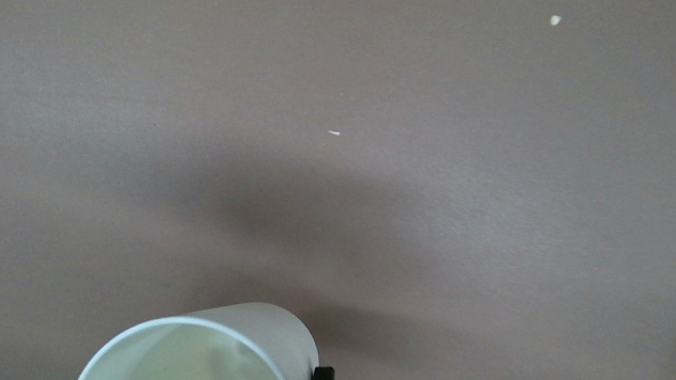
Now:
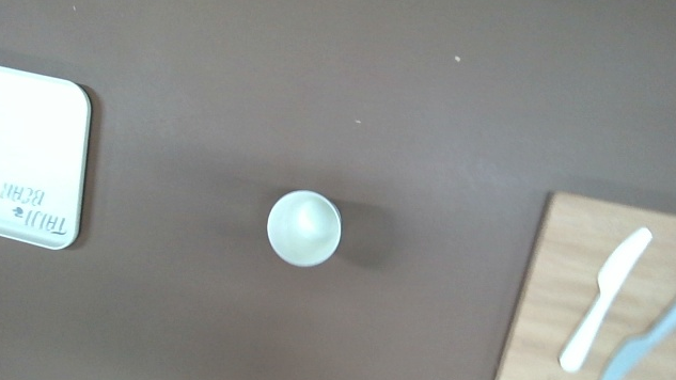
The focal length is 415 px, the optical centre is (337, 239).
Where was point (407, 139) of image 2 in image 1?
[433, 178]
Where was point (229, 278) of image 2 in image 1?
out of view
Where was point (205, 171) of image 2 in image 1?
[10, 204]
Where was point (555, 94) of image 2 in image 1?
out of view
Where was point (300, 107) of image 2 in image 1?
[213, 91]
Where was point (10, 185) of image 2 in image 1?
out of view
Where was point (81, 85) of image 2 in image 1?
out of view
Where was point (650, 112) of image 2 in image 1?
out of view
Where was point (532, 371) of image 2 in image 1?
out of view
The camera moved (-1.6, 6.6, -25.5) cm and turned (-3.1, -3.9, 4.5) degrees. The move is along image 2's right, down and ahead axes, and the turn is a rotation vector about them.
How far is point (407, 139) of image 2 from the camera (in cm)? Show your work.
Same point in image 1: (433, 178)
Lens distortion: small
With the camera's turn undone = (433, 178) rotated by (3.1, 3.9, -4.5) degrees = (458, 145)
Shift in x = 458 - 407 = 51 px
Pixels from centre = 458 - 337 = 121 px
Depth = (focal length * move right - pixels from centre * move ahead) / shift = (415 * (-1.6) - 121 * (-25.5)) / 51 = (-664 - (-3085.5)) / 51 = 2421.5 / 51 = 47.5 cm
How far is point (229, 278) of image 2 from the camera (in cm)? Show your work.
Same point in image 1: out of view, so can't triangulate
Depth ≈ 52.8 cm
